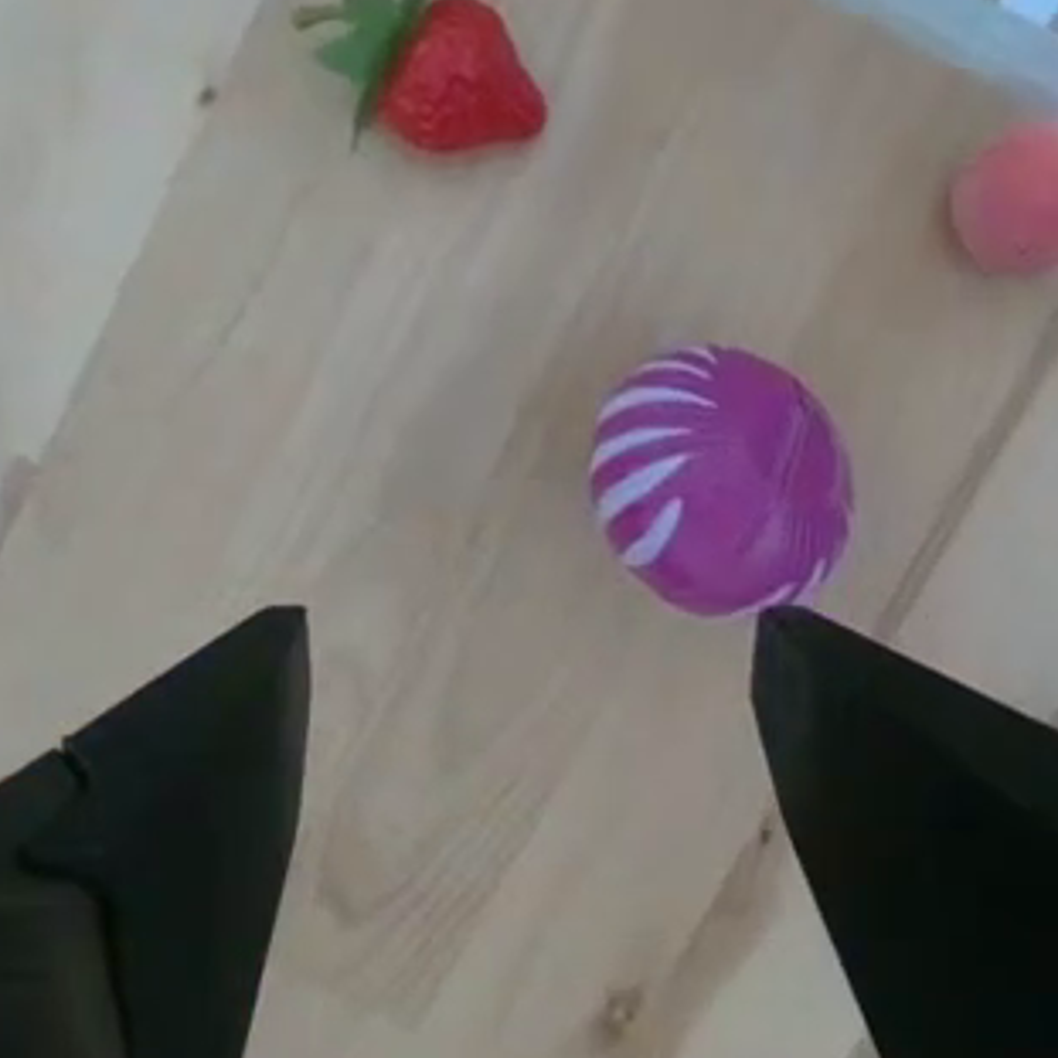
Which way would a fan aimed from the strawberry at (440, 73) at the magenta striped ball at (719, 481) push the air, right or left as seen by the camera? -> right
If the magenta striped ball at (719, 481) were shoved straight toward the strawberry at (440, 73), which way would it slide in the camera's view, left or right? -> left
